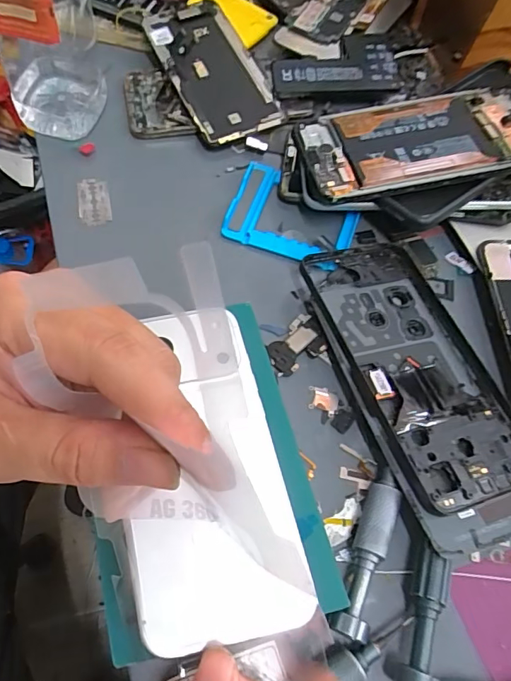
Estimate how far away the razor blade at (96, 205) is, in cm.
32.4
